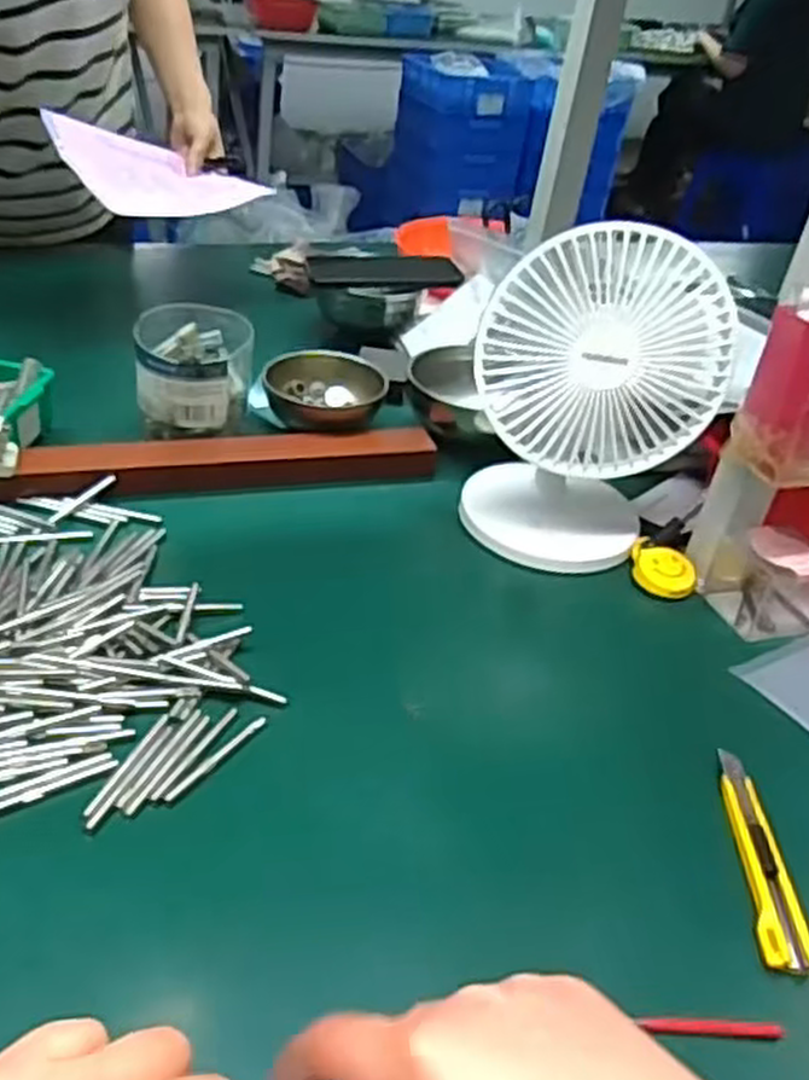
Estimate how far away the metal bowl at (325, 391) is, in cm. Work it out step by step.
Endpoints: (261, 386), (389, 386)
Physical span ≈ 11.5 cm
Span in pixels = 389 - 261 = 128 px
Focal length ≈ 930 px
Distance from the camera = focal length · physical span / span in pixels = 930 · 11.5 / 128 = 83.6 cm
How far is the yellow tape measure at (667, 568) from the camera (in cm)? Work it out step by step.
Endpoints: (630, 572), (696, 572)
Physical span ≈ 4.8 cm
Span in pixels = 696 - 630 = 66 px
Distance from the camera = focal length · physical span / span in pixels = 930 · 4.8 / 66 = 67.6 cm
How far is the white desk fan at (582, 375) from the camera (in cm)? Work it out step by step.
Endpoints: (598, 223), (598, 572)
Physical span ≈ 24.8 cm
Span in pixels = 572 - 223 = 349 px
Distance from the camera = focal length · physical span / span in pixels = 930 · 24.8 / 349 = 66.1 cm
